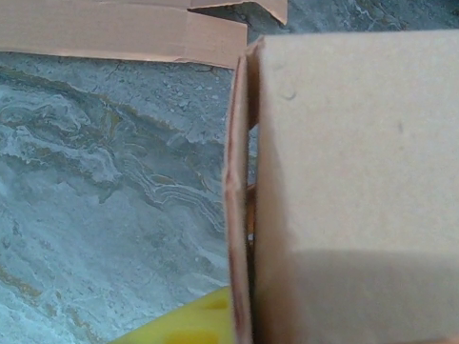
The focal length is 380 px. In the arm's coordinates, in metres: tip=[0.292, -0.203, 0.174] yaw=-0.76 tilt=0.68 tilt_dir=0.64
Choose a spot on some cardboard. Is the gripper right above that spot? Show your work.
Cardboard: at (400, 225)
Going straight down, the gripper lands at: (220, 274)
Error right in the picture ≈ 0.013 m
Error up in the picture ≈ 0.017 m
Picture right, in the arm's axes = (cos(yaw), sin(yaw)) = (cos(-0.76), sin(-0.76)) = (0.725, -0.689)
Picture up, in the arm's axes = (-sin(yaw), cos(yaw)) = (0.689, 0.725)
Move = error right × picture right + error up × picture up = 0.013 × (0.725, -0.689) + 0.017 × (0.689, 0.725) = (0.021, 0.003) m
Target = tip + move = (0.292, -0.203) + (0.021, 0.003) = (0.313, -0.200) m
Length of the move = √(0.021² + 0.003²) = 0.021 m
Lined up (within 0.02 m)? 0.021 ≥ 0.02, so no
